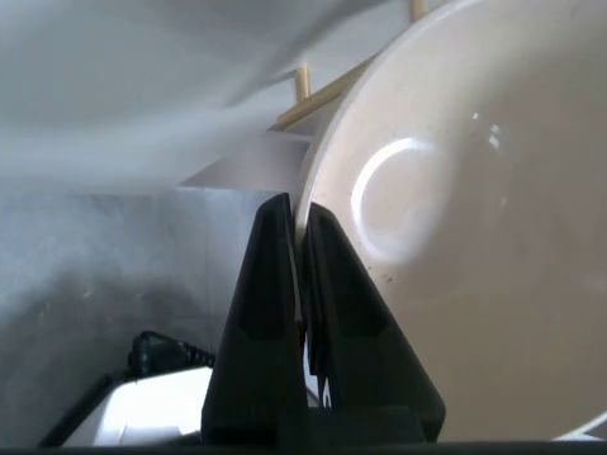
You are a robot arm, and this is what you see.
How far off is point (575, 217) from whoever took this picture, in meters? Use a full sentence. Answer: In camera coordinates, point (575, 217) has a depth of 0.191m.
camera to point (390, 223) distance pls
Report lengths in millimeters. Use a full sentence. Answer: In camera coordinates, point (390, 223) has a depth of 188mm.
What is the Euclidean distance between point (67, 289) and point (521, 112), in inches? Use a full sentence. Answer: A string stretched from point (67, 289) to point (521, 112) would measure 28.7in.
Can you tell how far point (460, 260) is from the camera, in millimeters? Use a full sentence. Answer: The camera sees point (460, 260) at a depth of 199mm.
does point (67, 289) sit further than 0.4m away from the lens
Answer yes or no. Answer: yes
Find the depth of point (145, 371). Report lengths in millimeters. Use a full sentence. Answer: The distance from the camera to point (145, 371) is 534mm.
